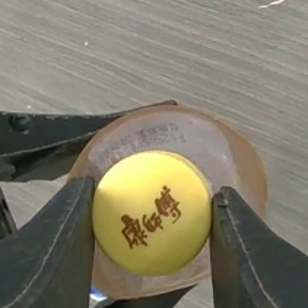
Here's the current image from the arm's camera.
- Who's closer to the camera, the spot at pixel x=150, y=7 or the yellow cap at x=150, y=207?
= yellow cap at x=150, y=207
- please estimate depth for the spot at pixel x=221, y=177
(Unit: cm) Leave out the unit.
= 16.2
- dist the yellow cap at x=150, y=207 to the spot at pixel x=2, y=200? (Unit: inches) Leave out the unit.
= 5.1
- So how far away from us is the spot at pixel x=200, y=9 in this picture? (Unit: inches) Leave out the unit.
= 17.8
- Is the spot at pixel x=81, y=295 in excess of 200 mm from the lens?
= nope
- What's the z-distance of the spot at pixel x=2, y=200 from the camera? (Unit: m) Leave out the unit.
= 0.245
